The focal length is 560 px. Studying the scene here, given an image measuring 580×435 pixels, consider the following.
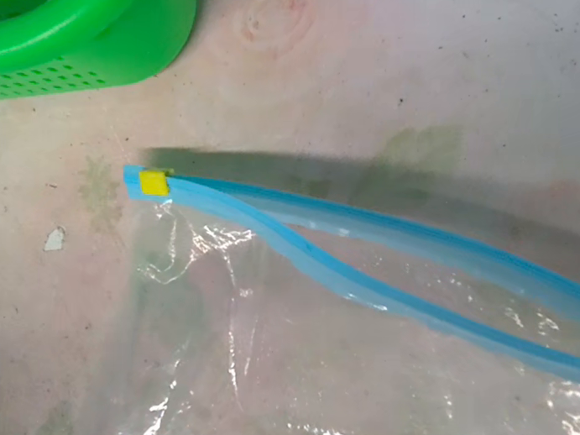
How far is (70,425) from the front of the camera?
24.9cm

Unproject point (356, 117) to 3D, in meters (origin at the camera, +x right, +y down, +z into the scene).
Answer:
(0.028, -0.039, 0.246)

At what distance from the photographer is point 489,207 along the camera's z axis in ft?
0.742

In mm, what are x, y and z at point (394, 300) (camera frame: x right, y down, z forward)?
(42, 32, 227)

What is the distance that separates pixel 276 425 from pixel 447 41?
0.165 metres

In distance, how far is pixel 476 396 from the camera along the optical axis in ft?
0.701

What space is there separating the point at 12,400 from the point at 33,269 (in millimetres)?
58

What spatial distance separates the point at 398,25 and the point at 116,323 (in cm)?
17.5

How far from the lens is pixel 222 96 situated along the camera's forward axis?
262 mm

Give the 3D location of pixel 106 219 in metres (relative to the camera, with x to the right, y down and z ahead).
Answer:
(-0.087, 0.002, 0.264)

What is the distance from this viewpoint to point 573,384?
0.207 metres

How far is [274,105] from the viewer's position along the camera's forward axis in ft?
0.837

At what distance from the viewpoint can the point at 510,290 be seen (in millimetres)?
218

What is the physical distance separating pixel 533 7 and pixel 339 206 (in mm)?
109

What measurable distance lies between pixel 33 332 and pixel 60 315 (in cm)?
1.6

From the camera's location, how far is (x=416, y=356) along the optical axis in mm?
221

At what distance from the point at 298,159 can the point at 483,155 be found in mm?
75

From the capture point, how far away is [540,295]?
0.707ft
